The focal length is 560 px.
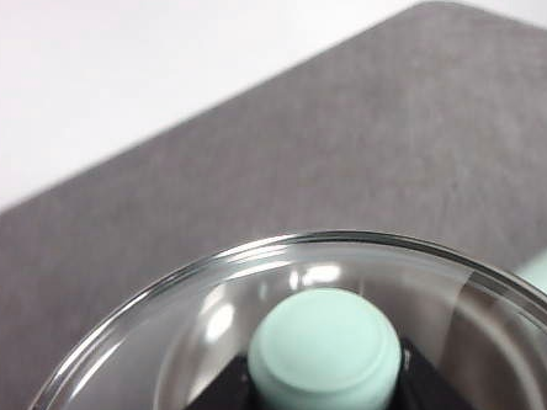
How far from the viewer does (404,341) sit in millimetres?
114

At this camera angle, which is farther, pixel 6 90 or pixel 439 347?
pixel 6 90

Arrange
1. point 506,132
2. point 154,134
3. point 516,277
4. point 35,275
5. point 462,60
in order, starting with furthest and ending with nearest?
point 462,60
point 154,134
point 506,132
point 35,275
point 516,277

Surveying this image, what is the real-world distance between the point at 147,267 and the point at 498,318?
34.9cm

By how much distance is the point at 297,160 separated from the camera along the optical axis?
570 millimetres

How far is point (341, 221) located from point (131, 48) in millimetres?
265

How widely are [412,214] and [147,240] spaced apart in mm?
235

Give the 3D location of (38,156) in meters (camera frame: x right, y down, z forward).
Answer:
(-0.217, -0.044, 0.549)

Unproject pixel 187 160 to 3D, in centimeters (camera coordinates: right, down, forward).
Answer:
(-8.6, -4.5, 58.3)

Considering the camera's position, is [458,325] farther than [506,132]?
No

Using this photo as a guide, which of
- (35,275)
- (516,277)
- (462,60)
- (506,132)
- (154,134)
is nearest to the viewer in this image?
(516,277)

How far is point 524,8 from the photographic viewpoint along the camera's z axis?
43.62 inches

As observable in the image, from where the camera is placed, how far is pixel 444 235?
0.47 m

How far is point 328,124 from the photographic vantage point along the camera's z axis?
0.62 metres

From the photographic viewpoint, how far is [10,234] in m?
0.52

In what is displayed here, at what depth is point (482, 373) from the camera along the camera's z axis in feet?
0.54

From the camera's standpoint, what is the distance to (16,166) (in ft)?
1.77

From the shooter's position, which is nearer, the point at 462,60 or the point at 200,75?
the point at 200,75

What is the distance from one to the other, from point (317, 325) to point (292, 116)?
1.761 feet

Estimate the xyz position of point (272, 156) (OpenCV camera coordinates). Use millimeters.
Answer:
(0, -49, 579)

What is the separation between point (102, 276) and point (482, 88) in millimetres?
472

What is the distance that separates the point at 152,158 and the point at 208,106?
0.11m

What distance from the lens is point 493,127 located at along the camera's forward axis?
1.934 ft
